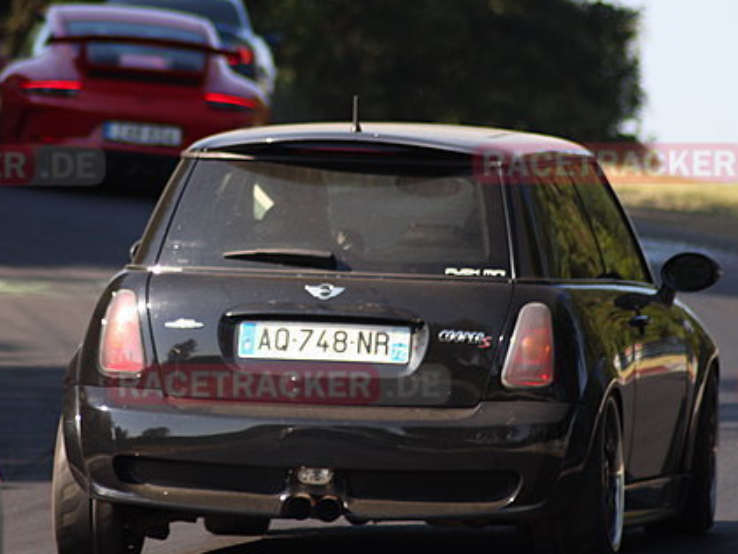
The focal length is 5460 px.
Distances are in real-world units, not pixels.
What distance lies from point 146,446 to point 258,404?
1.40 ft

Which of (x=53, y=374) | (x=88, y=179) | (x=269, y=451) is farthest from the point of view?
(x=88, y=179)

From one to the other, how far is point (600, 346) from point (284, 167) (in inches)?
50.7

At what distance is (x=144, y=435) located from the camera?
18530 millimetres

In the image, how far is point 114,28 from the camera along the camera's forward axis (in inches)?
1861

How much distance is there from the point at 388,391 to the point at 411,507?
400mm

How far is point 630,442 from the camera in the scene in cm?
2017

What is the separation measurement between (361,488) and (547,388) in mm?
726

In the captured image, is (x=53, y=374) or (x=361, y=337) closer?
(x=361, y=337)

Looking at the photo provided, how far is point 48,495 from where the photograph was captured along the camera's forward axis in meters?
23.5

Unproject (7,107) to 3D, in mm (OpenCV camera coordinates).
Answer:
(-3117, -1460, 47035)

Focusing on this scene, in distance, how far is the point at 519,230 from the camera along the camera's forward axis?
755 inches

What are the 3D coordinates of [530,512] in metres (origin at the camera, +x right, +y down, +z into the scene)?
(0.54, 0.79, 18.35)

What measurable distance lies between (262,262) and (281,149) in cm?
67

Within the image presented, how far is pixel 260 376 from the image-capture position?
18455 mm

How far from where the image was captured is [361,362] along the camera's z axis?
60.4 ft

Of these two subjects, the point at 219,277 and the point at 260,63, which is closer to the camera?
the point at 219,277

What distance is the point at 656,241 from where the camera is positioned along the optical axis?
180 ft

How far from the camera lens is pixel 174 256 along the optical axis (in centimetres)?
1913

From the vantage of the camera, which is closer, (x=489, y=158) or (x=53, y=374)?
(x=489, y=158)

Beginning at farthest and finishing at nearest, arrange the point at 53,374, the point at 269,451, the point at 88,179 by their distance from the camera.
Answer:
the point at 88,179, the point at 53,374, the point at 269,451

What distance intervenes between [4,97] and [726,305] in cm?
668

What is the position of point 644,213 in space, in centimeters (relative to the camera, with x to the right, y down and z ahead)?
(327, -76, 6487)
